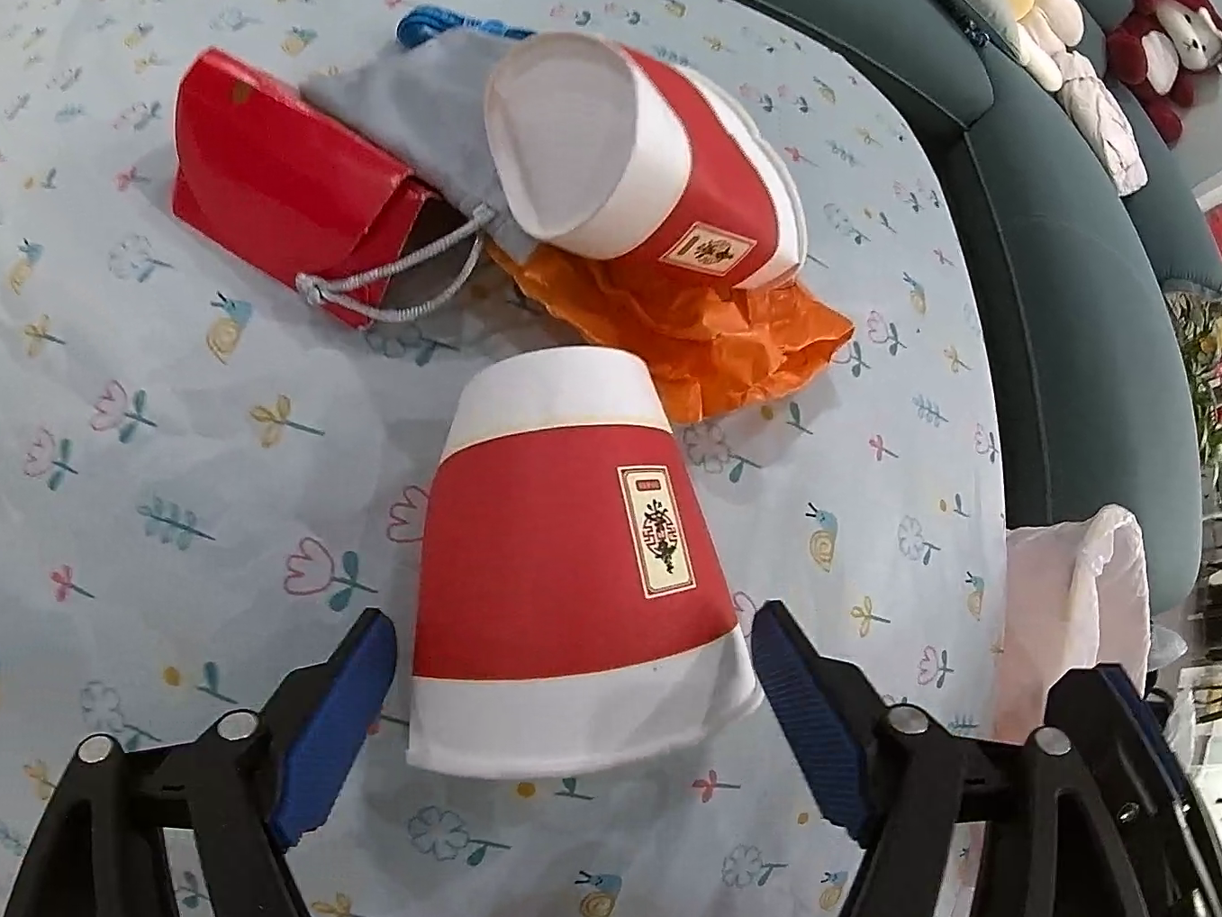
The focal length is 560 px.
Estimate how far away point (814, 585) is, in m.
0.164
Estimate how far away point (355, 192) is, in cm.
11.3
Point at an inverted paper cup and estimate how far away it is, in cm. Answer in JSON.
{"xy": [569, 568], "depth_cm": 10.2}
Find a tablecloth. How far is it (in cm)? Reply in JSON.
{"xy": [119, 503], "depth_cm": 11.3}
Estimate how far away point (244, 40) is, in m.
0.151
